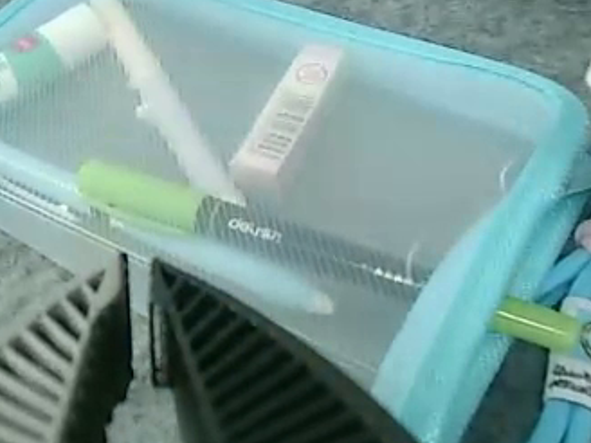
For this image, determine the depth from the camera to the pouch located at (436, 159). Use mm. Around 267 mm.
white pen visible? yes
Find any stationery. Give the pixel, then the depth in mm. (186, 198), 262 mm
